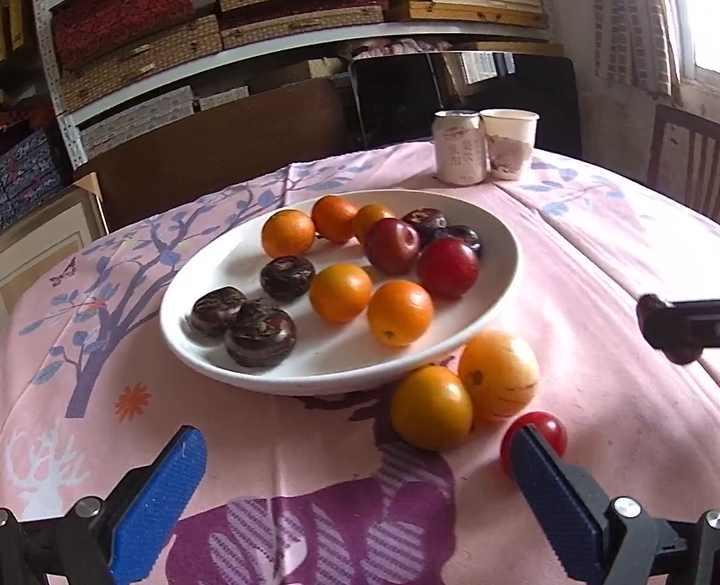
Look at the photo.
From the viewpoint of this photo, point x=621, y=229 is 29.0 cm away.
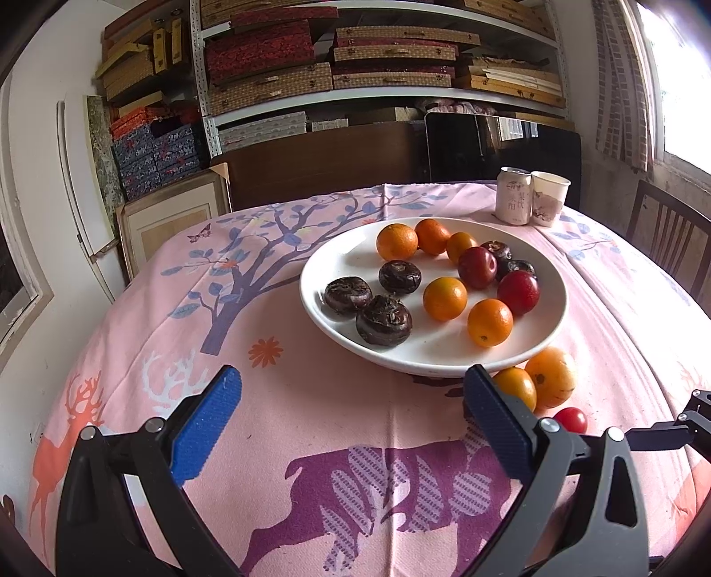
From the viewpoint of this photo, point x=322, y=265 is 28.3 cm away.
